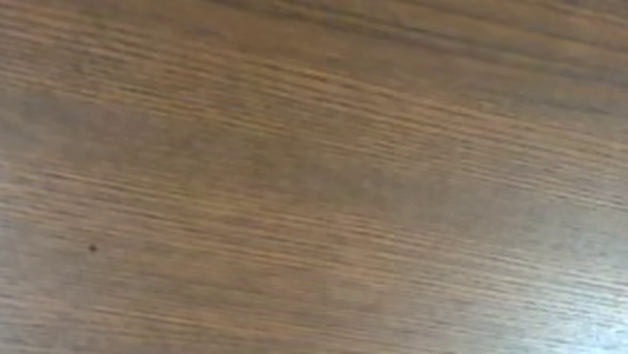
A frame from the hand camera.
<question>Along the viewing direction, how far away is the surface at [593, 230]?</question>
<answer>around 23.1 cm</answer>
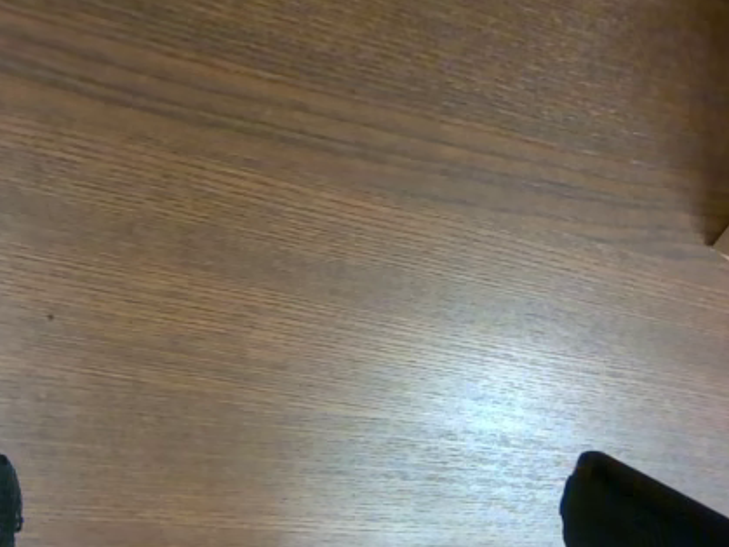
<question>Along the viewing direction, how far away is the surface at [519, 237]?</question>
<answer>around 24.5 cm</answer>
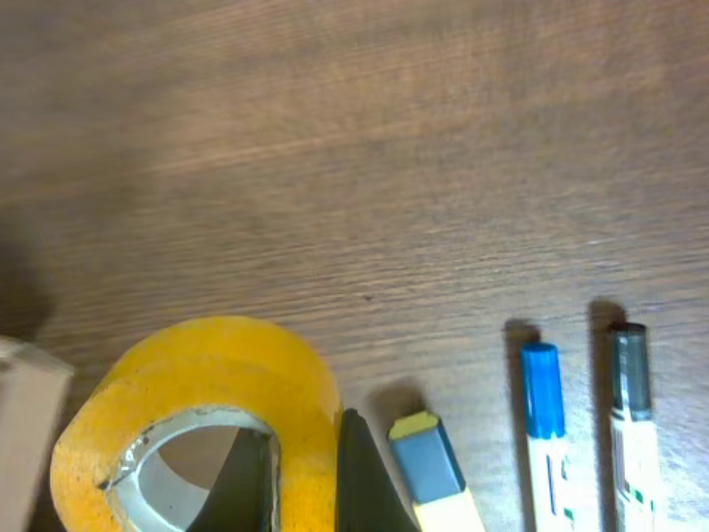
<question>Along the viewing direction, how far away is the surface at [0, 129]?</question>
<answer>around 19.9 cm</answer>
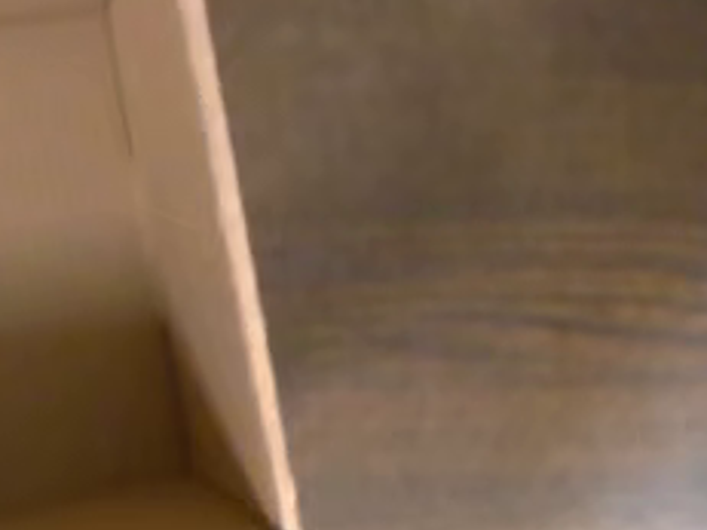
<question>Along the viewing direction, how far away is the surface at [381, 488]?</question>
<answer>around 29.3 cm</answer>
